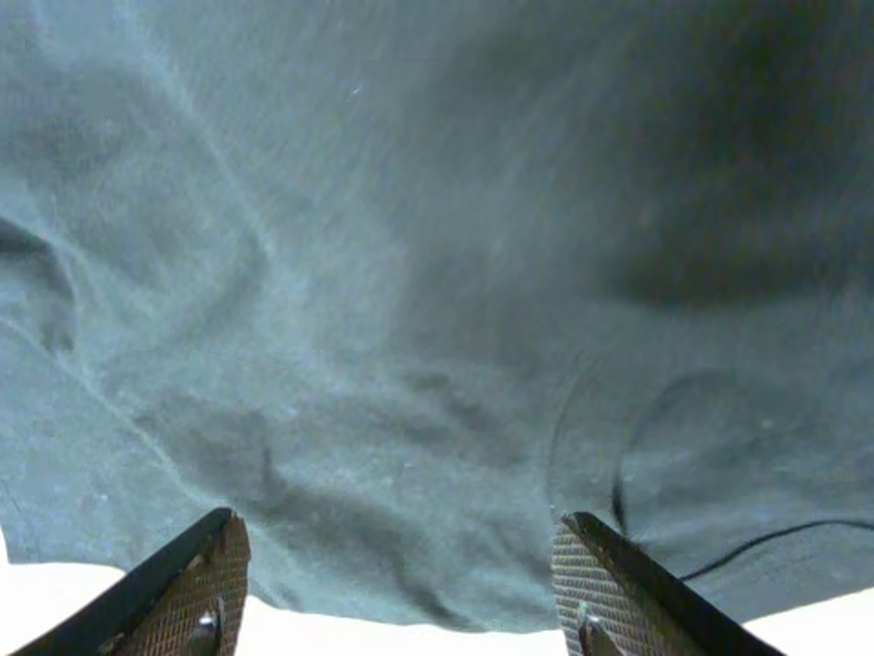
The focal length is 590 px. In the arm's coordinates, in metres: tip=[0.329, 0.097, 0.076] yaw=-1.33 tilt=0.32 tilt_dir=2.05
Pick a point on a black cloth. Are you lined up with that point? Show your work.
Black cloth: pixel (414, 274)
Where the gripper would land: (492, 312)
Offset right in the picture ≈ -0.024 m
Offset up in the picture ≈ 0.009 m
Picture right, in the arm's axes = (cos(yaw), sin(yaw)) = (cos(-1.33), sin(-1.33)) = (0.238, -0.971)
Picture up, in the arm's axes = (-sin(yaw), cos(yaw)) = (0.971, 0.238)
Move = offset right × picture right + offset up × picture up = -0.024 × (0.238, -0.971) + 0.009 × (0.971, 0.238) = (0.003, 0.025) m
Target = tip + move = (0.329, 0.097) + (0.003, 0.025) = (0.332, 0.122) m
Length of the move = √(0.003² + 0.025²) = 0.025 m
Lined up (within 0.02 m)? 0.025 ≥ 0.02, so no
